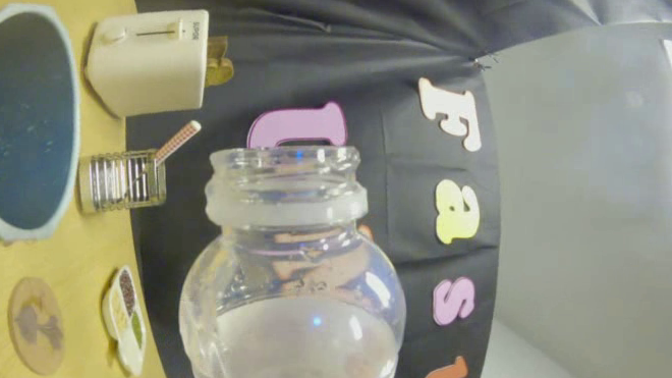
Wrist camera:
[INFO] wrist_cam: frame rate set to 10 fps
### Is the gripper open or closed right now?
Can't tell; no fingers are visible.

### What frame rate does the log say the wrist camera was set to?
The log says the wrist camera was set to 10 fps.

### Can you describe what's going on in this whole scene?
The view is turned sideways, with a clear, open-topped bottle up close in front of a dark cloth backdrop decorated with colorful letters. On a yellowish wooden-looking surface there are a toaster with bread in it, a ribbed metallic cup holding a utensil, a blue dish, a round brown piece and a small white dish with colored contents.

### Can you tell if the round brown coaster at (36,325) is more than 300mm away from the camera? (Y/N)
N.

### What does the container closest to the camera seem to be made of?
It seems to be made of clear plastic.

